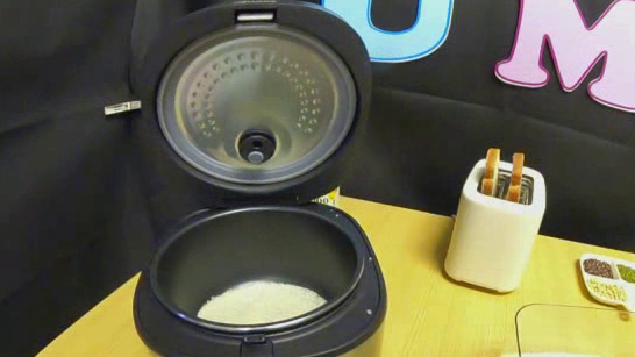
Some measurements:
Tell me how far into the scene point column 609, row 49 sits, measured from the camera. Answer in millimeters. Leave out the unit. 559
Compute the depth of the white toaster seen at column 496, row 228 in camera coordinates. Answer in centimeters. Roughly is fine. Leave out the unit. 47
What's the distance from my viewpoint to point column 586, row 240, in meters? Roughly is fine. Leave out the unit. 0.69
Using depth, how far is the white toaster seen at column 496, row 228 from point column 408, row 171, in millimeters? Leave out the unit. 360
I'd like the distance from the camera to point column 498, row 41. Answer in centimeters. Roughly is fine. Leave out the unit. 66
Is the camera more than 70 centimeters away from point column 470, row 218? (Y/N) N.
